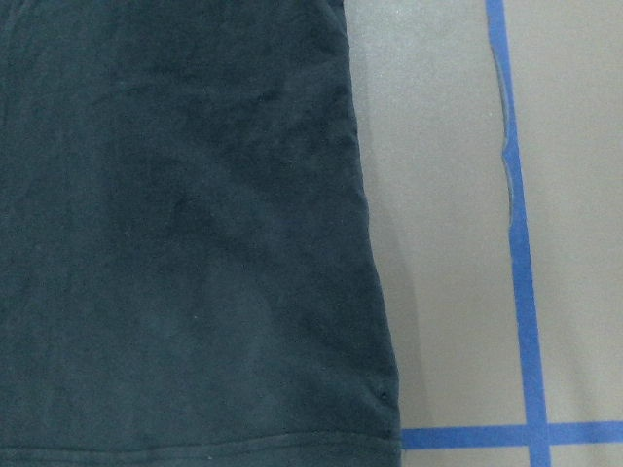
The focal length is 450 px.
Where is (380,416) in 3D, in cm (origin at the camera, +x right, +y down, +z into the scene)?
(3.2, 8.7, 21.2)

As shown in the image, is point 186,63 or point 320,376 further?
point 186,63

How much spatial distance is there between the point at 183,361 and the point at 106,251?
0.072 m

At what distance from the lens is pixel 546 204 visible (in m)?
0.233

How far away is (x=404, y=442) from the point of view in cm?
22.1

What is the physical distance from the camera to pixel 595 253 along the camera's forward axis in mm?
228

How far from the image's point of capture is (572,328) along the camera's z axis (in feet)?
0.733

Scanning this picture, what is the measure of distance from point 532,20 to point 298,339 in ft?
0.703

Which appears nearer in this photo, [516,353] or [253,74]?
[516,353]

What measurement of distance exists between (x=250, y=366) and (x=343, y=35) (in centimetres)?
18.4

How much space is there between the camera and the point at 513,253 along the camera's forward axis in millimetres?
230

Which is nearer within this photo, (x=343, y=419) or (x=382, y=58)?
(x=343, y=419)

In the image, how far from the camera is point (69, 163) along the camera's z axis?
24.9 cm

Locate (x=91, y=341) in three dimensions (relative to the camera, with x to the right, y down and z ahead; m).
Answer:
(-0.115, 0.057, 0.233)

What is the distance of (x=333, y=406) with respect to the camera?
0.216 metres

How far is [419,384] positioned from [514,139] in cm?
13.7

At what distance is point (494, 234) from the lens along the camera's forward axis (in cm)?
23.2

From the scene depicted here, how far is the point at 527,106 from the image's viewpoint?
24.1 centimetres

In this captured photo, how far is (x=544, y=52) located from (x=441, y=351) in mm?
171

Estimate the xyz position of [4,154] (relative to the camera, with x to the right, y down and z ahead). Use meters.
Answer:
(-0.173, -0.044, 0.252)

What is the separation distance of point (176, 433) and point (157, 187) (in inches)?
4.99
